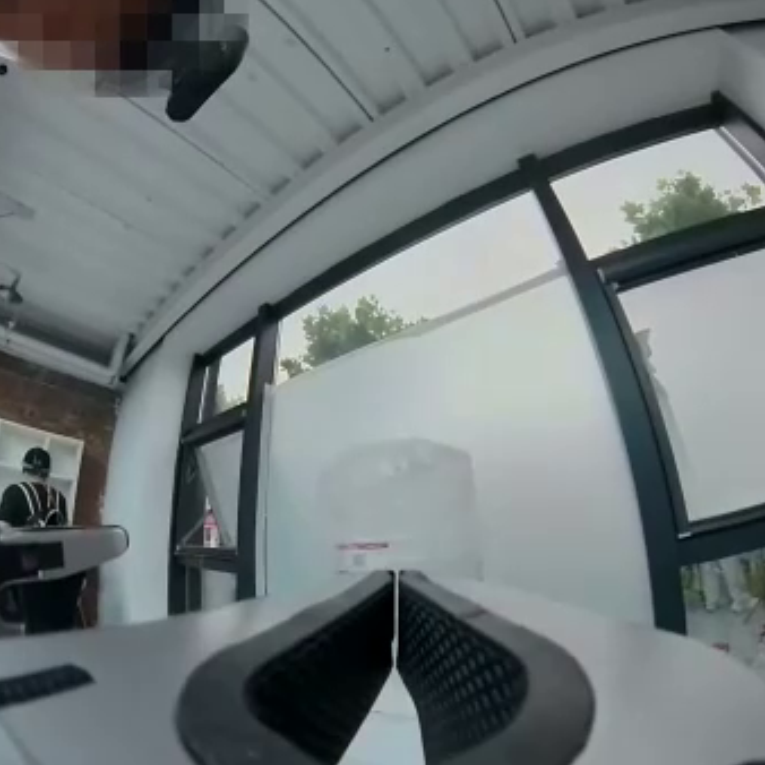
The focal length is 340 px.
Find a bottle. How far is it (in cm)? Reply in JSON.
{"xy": [397, 487], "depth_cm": 49.6}
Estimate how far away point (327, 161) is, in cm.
138.1
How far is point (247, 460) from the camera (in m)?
1.68
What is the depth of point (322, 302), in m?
1.85
